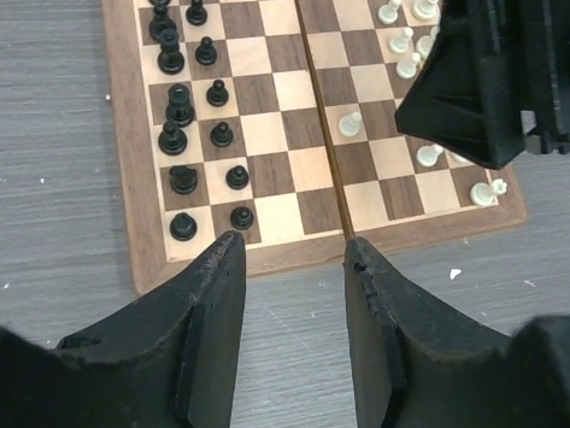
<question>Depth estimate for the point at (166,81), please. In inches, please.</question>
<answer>14.4 inches</answer>
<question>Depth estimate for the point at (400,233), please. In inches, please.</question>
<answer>14.6 inches</answer>
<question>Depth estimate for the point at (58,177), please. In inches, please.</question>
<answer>14.3 inches</answer>
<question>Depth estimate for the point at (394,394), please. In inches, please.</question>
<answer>2.8 inches</answer>
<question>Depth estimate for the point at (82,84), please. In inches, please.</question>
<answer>15.0 inches</answer>
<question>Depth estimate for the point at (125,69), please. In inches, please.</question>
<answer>14.2 inches</answer>
